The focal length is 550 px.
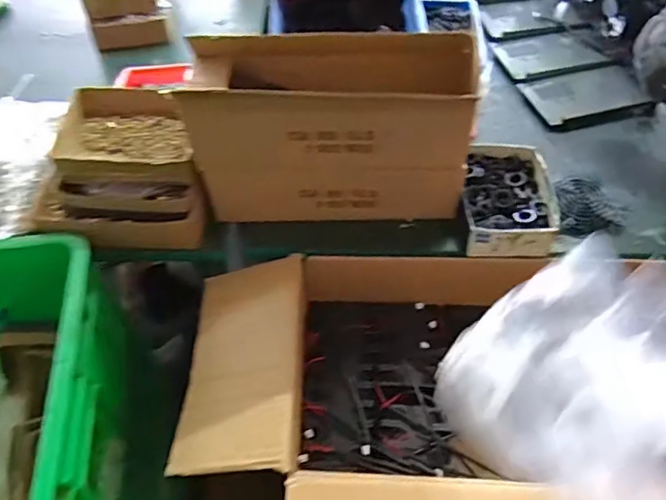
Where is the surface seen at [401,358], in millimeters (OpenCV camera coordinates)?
(91, 145, 741)

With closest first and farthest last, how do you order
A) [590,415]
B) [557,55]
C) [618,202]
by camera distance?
[590,415] < [618,202] < [557,55]

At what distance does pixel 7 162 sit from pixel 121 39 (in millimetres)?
378

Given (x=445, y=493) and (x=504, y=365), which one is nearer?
(x=504, y=365)

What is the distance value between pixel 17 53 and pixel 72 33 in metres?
0.106

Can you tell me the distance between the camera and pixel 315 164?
2.204 feet

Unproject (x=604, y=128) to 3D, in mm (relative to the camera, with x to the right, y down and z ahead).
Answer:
(412, -185, 840)

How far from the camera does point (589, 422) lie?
1.242 feet

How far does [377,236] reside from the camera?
0.756 m

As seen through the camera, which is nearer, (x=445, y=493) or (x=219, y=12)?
(x=445, y=493)

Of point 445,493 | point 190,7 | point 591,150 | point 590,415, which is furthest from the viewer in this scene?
point 190,7

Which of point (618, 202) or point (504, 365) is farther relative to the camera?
point (618, 202)

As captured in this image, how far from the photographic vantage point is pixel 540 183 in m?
0.738

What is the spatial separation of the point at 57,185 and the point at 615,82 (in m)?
0.839

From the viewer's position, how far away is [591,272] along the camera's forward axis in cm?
41.3

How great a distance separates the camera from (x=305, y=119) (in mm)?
609

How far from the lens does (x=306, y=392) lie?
725 mm

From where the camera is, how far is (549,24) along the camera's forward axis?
97.8 cm

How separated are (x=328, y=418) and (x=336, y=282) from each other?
21.4 cm

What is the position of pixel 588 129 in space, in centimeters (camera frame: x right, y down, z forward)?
(38.5, -18.1, 83.6)

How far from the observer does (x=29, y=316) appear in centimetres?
79.1

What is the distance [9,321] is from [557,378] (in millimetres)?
724

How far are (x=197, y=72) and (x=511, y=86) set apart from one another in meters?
0.527
